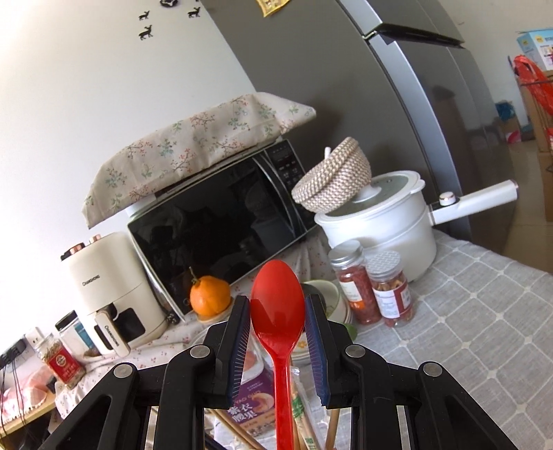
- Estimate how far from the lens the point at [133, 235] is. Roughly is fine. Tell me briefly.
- About 0.48 meters from the camera.
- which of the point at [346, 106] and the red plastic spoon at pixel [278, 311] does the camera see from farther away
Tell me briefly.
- The point at [346, 106] lies farther out.
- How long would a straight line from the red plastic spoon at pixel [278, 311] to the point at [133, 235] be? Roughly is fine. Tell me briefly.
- The distance is about 0.48 meters.
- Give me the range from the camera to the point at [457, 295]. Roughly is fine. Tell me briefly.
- 0.35 meters or so.
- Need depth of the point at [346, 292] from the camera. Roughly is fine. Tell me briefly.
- The camera is 0.42 meters from the point at [346, 292].
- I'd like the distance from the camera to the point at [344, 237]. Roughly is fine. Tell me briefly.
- Close to 0.45 meters.
